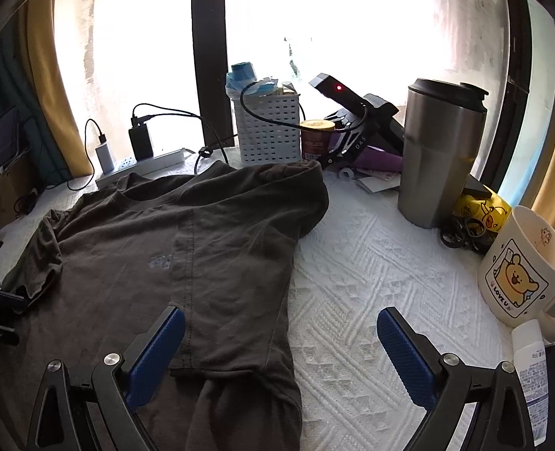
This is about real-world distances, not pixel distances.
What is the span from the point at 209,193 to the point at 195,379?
20.5 cm

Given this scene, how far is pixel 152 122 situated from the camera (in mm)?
429

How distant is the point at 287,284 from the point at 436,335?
0.419 ft

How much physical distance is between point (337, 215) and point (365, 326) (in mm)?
130

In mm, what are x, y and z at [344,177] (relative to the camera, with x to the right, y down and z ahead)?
(91, -67, 307)

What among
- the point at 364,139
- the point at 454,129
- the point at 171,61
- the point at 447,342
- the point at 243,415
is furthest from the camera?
the point at 171,61

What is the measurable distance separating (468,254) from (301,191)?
19.5 centimetres

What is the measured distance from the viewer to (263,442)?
8.7 centimetres

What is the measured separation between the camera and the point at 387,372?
12.1 cm

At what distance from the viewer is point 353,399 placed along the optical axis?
11.1cm

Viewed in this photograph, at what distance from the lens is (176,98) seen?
0.429 meters

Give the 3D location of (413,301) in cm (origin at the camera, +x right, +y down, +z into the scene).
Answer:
(11.2, 6.1, 16.2)

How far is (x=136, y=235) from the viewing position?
239 mm

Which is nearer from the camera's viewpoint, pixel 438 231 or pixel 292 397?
pixel 292 397

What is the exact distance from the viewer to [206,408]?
10.0 centimetres

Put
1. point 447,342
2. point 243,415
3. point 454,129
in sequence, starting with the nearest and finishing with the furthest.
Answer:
point 243,415 < point 447,342 < point 454,129

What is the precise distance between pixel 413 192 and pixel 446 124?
87 mm

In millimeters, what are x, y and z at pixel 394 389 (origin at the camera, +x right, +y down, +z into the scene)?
(76, 106, 111)

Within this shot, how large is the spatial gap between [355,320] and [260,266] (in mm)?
86

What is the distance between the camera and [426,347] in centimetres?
6.6

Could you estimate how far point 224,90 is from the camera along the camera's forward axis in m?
0.387

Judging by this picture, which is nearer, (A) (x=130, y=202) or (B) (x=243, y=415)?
(B) (x=243, y=415)

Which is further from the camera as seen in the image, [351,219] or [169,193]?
[169,193]
